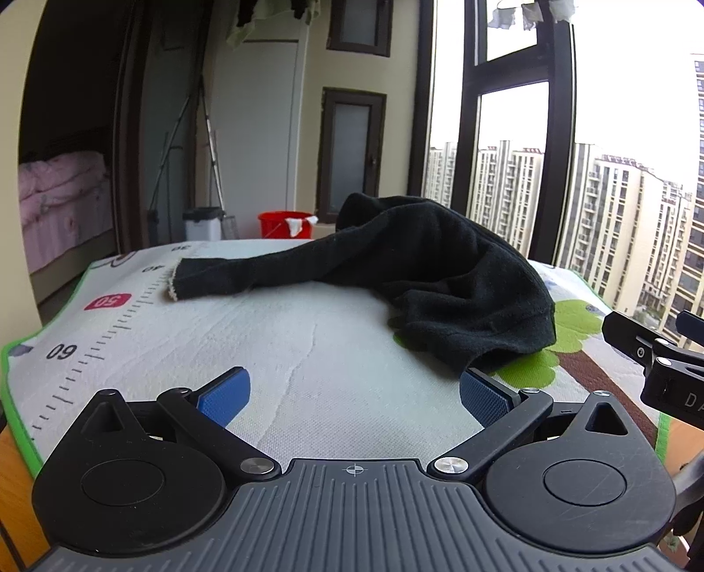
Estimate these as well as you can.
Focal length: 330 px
How far off is the spot at pixel (469, 51) from whoever took this picture?
(1) 69.4 cm
(2) 130.0 cm
Answer: (2) 130.0 cm
What's the camera's distance to the spot at pixel (589, 195)?
(1) 85.8 cm
(2) 173.5 cm
Answer: (1) 85.8 cm
Report the depth value at the spot at pixel (378, 94).
(1) 518.0 cm
(2) 320.9 cm
(3) 198.8 cm
(4) 836.1 cm
Answer: (3) 198.8 cm
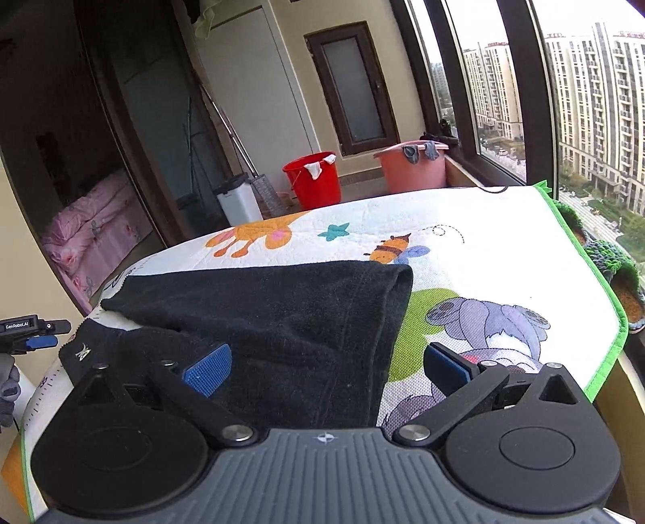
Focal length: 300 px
How far off is the spot at pixel (89, 262) from whoever took this picture?
(1) 135.5 cm
(2) 255.7 cm
(3) 909.9 cm
(4) 482.3 cm
Answer: (1) 135.5 cm
What's the camera's distance to the spot at pixel (135, 82)?
(1) 42.9 cm
(2) 142.9 cm
(3) 78.3 cm
Answer: (2) 142.9 cm
Report the depth value at the spot at pixel (478, 352).
(1) 29.8 cm
(2) 17.1 cm
Answer: (2) 17.1 cm
